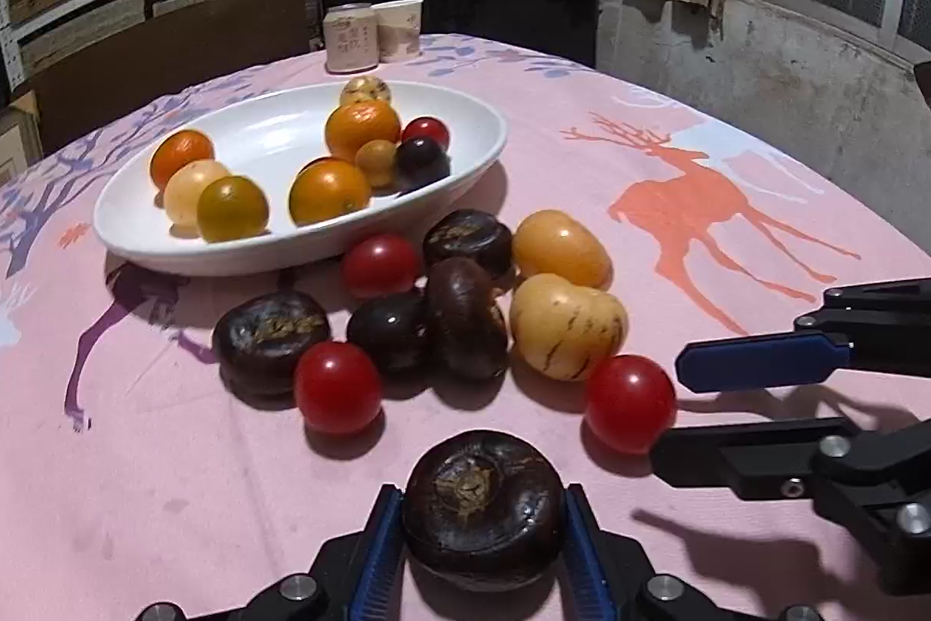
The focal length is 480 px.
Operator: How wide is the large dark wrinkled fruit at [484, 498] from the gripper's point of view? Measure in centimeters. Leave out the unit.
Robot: 3.8
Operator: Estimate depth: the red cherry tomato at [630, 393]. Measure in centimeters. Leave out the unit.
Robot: 13.5
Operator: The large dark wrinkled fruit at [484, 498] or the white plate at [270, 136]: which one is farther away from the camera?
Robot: white plate
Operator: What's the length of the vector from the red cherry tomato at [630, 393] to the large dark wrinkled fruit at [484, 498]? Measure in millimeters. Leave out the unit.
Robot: 57
